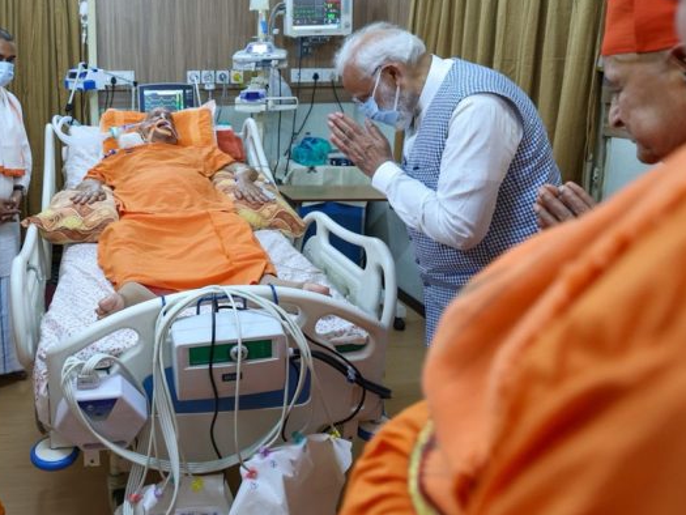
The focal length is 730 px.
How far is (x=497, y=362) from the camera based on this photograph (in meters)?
0.37

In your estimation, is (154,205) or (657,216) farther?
(154,205)

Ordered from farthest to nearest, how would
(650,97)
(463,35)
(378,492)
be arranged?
1. (463,35)
2. (650,97)
3. (378,492)

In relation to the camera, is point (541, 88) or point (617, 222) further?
point (541, 88)

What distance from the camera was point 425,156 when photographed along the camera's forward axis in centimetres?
202

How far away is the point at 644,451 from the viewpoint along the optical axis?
31cm

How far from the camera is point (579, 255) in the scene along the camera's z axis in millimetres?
356

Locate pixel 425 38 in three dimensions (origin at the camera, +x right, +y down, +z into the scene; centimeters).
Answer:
(46, -124, 420)

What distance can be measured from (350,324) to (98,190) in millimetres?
1692

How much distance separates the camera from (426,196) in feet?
6.24

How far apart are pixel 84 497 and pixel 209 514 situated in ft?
3.62

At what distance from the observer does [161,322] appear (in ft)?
5.74

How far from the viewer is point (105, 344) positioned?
6.66ft

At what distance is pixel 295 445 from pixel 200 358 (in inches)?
12.4

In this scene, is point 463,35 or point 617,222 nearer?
point 617,222

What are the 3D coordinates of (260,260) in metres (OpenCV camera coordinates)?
(-0.31, 0.01, 2.72)

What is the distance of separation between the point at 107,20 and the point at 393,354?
262 cm

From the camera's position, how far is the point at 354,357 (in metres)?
2.09

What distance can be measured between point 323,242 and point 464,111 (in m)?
1.31

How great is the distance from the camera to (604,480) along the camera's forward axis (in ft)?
1.03

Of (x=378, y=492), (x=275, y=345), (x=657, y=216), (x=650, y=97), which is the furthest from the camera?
(x=275, y=345)

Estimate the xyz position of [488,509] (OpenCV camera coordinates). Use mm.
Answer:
(69, 120, 356)

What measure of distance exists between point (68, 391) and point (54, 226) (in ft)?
4.62
